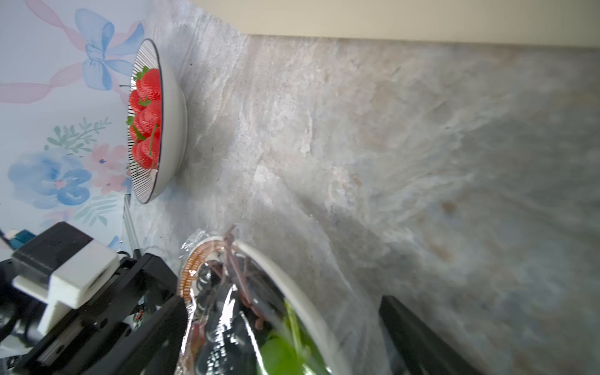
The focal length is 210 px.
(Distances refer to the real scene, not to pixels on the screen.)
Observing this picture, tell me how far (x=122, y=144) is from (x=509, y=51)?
701 millimetres

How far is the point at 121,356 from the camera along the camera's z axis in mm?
63

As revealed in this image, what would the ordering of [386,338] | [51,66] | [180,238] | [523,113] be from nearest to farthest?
[523,113] < [386,338] < [180,238] < [51,66]

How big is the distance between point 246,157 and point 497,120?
0.154 metres

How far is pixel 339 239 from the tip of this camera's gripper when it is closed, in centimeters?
4.3

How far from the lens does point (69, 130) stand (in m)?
0.477

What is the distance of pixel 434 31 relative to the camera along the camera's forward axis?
83 mm

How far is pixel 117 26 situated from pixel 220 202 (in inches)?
20.11

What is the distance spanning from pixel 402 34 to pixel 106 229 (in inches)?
32.31

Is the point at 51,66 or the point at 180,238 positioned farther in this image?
the point at 51,66

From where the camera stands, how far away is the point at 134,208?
20.76 inches

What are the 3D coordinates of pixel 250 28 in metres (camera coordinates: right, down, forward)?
(-0.028, -0.112, 0.159)

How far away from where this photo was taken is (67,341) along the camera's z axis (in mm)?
168

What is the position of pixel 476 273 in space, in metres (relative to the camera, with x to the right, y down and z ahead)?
(0.070, 0.030, 0.078)

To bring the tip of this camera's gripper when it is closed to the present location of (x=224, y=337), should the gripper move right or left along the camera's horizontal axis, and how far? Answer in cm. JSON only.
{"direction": "left", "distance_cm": 3.6}

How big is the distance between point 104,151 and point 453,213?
704mm

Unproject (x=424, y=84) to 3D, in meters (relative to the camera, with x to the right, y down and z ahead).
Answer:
(0.058, -0.041, 0.089)

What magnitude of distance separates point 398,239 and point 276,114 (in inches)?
4.31

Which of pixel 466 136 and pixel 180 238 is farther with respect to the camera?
pixel 180 238

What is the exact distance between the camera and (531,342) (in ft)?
0.226

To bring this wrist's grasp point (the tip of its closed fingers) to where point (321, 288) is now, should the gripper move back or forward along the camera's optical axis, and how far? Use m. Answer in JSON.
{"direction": "forward", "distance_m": 0.032}

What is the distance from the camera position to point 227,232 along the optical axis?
0.671 feet

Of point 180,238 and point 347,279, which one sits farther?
point 180,238

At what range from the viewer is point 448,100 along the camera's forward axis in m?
0.083

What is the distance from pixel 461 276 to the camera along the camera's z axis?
81 millimetres

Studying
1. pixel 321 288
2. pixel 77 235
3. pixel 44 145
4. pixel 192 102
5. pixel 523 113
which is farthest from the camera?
pixel 44 145

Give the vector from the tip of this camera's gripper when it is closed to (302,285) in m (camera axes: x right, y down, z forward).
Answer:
(0.009, 0.009, 0.042)
